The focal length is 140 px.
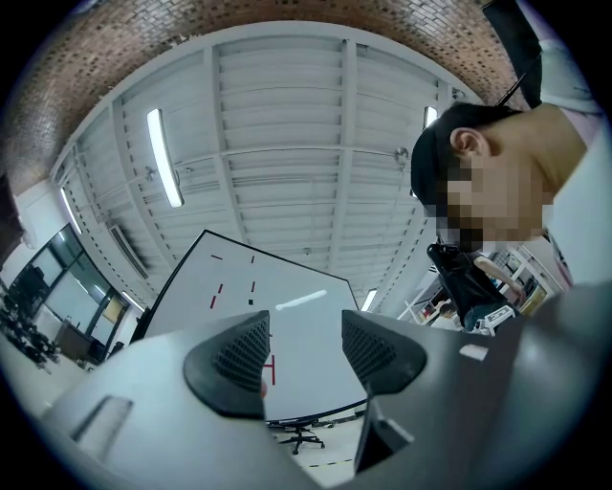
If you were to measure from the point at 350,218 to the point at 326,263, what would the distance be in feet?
3.422

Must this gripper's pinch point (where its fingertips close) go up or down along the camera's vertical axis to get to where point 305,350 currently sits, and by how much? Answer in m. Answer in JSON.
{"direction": "down", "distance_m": 0.455}

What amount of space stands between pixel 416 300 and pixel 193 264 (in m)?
3.294

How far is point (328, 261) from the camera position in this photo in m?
2.821

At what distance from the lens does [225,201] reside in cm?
167.2

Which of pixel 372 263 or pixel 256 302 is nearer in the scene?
pixel 256 302

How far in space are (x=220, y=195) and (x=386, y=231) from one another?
2904 mm

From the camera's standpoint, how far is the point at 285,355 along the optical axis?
0.530 metres

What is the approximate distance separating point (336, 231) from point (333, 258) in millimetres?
613

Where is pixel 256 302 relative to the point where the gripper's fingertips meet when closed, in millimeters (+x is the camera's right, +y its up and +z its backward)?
(-249, -238, -547)

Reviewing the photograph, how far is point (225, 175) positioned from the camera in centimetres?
150.5

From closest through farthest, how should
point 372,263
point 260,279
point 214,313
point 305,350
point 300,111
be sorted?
point 214,313, point 305,350, point 260,279, point 300,111, point 372,263

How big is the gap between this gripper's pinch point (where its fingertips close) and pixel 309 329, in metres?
0.706

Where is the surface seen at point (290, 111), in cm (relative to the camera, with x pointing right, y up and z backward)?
(-18.3, 153.2, -132.5)

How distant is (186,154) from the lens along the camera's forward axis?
139.6cm

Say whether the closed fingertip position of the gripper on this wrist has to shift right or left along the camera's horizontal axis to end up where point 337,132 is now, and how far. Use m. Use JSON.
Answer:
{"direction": "right", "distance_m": 0.379}

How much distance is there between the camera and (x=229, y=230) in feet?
7.110

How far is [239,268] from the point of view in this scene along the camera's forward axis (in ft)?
2.461

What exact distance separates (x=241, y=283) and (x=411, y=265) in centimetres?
389.8

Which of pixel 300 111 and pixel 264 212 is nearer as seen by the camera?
pixel 300 111

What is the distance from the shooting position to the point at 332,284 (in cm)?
109.3

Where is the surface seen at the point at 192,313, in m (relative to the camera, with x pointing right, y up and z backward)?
(-0.449, -0.278, -0.453)

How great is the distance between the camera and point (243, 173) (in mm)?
1694

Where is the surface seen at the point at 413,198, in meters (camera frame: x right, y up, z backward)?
(1.935, 0.808, -2.187)

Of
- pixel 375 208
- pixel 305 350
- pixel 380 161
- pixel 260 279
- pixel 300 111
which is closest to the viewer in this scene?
pixel 305 350

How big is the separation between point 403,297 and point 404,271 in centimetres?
86.8

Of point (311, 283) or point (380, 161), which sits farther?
point (380, 161)
